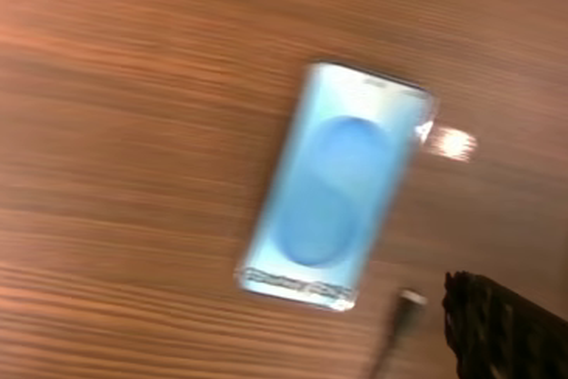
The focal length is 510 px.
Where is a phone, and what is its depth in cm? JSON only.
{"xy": [363, 120], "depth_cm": 29.2}
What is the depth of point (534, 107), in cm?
31.1
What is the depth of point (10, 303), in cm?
29.2
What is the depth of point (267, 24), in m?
0.274
